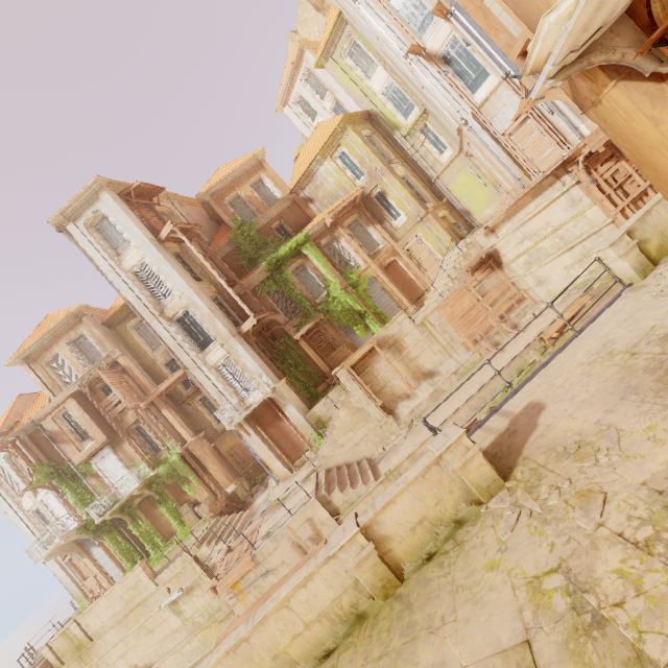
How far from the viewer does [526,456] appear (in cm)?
580

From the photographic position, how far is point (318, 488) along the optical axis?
1503 cm

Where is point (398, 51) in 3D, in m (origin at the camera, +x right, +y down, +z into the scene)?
(3.30, -14.53, 17.19)

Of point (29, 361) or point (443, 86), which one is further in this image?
point (29, 361)

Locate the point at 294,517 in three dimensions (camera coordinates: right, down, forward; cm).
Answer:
(-163, 762, 1390)

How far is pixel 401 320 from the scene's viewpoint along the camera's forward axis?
17609 millimetres

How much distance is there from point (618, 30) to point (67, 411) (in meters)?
30.2

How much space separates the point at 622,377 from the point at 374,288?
18338 mm

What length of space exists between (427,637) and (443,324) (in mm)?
14863

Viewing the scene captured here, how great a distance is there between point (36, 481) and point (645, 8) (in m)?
31.9

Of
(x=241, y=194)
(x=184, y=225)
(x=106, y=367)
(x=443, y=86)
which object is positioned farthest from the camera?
(x=241, y=194)

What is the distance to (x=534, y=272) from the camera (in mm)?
16578

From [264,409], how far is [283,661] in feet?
48.5

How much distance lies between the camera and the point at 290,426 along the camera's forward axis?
63.3ft

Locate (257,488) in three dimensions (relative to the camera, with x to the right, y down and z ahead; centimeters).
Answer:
(-547, 1106, 2383)

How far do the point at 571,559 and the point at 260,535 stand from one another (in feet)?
46.8

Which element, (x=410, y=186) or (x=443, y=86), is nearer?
(x=443, y=86)

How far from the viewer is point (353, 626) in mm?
5387

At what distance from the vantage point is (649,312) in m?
6.63

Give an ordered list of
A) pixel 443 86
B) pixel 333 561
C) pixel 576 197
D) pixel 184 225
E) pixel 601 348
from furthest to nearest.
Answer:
pixel 184 225 → pixel 443 86 → pixel 576 197 → pixel 601 348 → pixel 333 561

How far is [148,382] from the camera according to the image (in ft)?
78.6

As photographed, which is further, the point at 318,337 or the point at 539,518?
the point at 318,337

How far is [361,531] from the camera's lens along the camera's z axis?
5.57 metres
